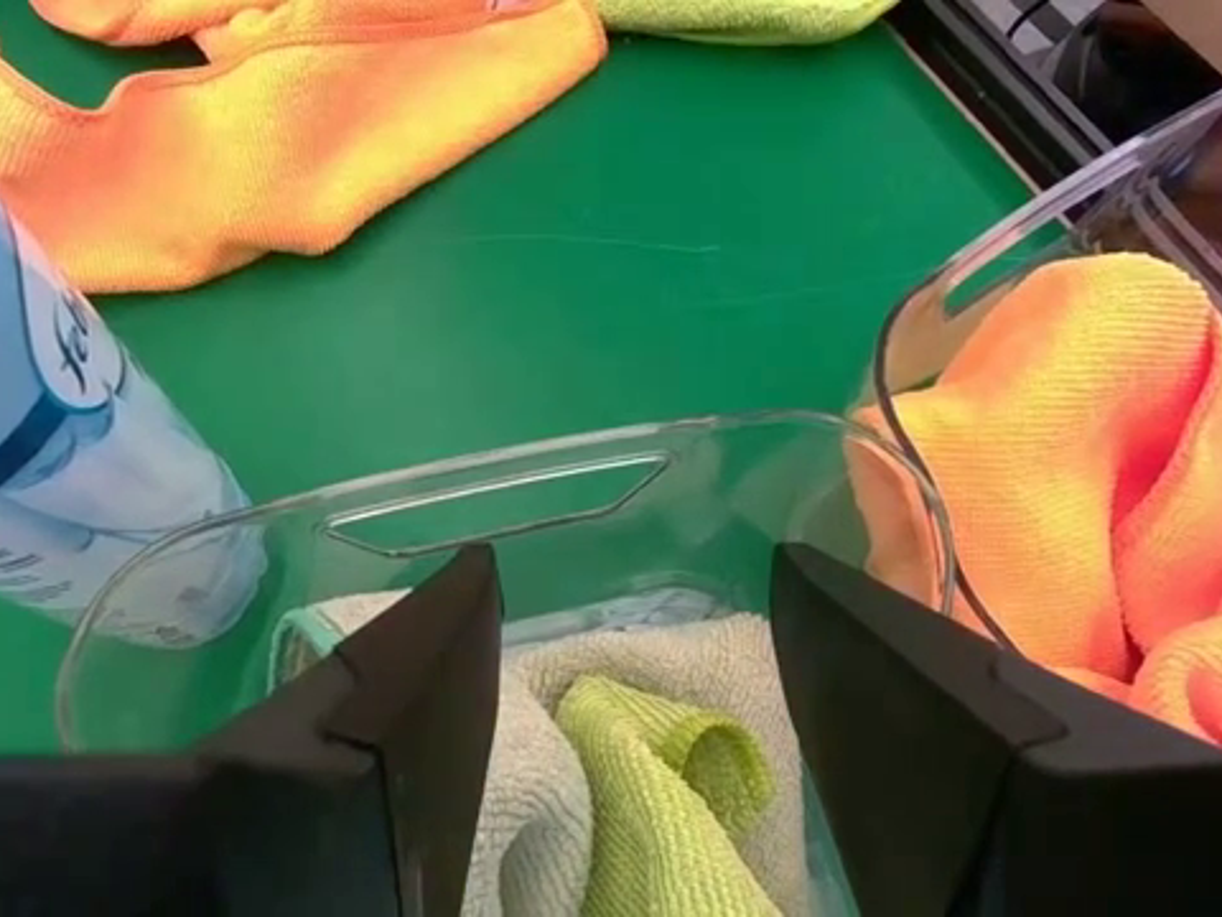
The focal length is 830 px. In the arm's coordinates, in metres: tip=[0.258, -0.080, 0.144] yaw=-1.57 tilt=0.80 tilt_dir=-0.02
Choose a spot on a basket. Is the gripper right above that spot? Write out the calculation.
Basket: pixel (510, 520)
Spot straight below the gripper: (596, 689)
Gap right in the image ~ -0.022 m
Gap up in the image ~ 0.067 m
Image right, in the arm's axes = (cos(yaw), sin(yaw)) = (cos(-1.57), sin(-1.57)) = (0.001, -1.000)
Image up, in the arm's axes = (-sin(yaw), cos(yaw)) = (1.000, 0.001)
Move = gap right * image right + gap up * image up = -0.022 * (0.001, -1.000) + 0.067 * (1.000, 0.001) = (0.067, 0.022) m
Goal = tip + move = (0.258, -0.080) + (0.067, 0.022) = (0.325, -0.058) m
Length of the move = sqrt(0.067**2 + 0.022**2) = 0.071 m
Lined up (within 0.02 m)? 0.071 >= 0.02, so no
